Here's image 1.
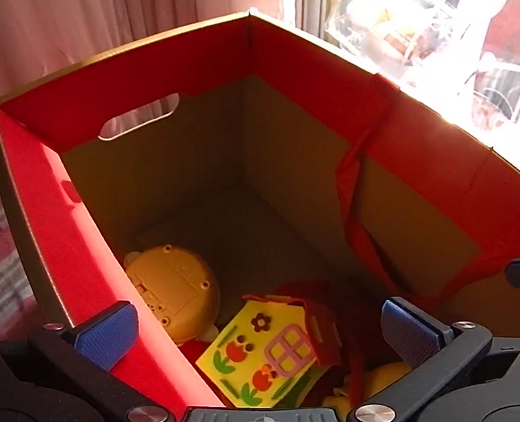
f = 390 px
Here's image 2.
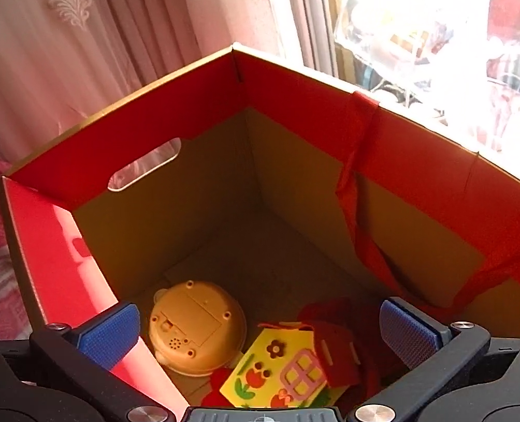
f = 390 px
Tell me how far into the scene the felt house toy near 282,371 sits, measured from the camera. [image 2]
30.3 centimetres

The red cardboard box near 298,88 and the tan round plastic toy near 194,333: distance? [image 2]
25.3 centimetres

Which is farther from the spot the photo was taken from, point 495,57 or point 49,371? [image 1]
point 495,57

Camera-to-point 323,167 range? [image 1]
36.5 centimetres

